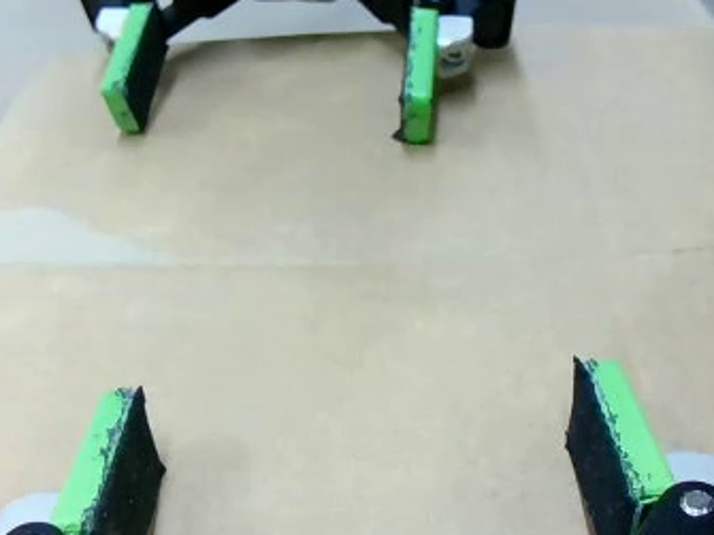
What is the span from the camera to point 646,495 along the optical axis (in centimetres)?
10.3

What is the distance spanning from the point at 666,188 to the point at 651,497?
0.12 meters

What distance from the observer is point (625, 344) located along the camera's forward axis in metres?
0.16

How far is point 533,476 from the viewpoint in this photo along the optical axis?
0.463 ft

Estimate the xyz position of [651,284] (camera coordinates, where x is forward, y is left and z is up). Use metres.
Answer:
(0.173, -0.069, -0.005)

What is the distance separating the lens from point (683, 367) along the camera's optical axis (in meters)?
0.15

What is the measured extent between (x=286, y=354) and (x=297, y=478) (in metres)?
0.03

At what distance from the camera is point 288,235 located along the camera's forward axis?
7.54 inches

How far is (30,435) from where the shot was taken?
15.1cm

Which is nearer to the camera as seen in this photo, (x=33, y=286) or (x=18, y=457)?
(x=18, y=457)

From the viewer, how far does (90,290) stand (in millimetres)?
180

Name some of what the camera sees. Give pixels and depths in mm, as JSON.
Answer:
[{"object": "box", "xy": [376, 263], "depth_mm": 184}]

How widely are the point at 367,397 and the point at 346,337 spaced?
1.7 cm

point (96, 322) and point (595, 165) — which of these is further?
point (595, 165)

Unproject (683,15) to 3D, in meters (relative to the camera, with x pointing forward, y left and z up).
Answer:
(0.496, -0.233, 0.175)

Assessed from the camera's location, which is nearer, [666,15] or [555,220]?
[555,220]

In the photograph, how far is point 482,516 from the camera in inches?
5.32

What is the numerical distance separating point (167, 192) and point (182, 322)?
1.95 inches
